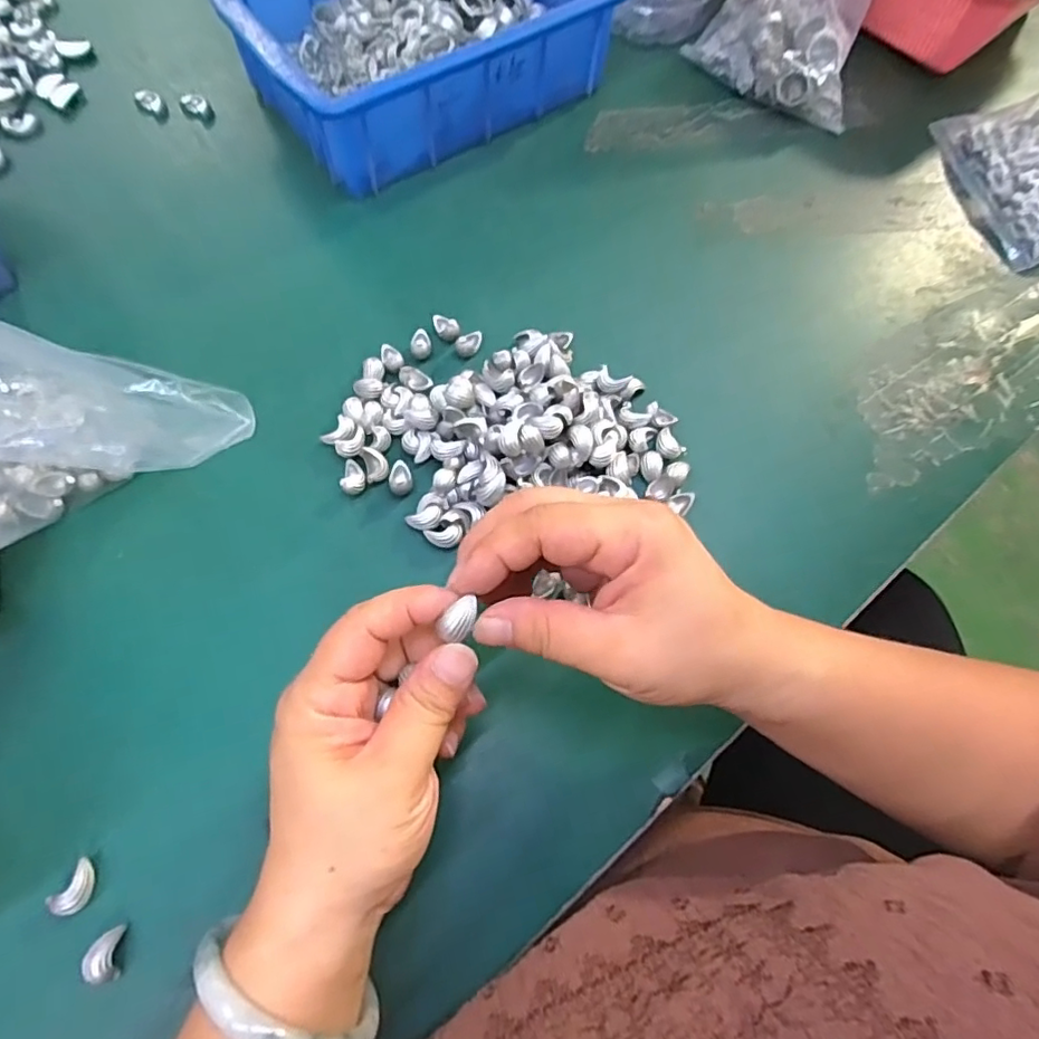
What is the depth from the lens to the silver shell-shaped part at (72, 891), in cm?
26.0
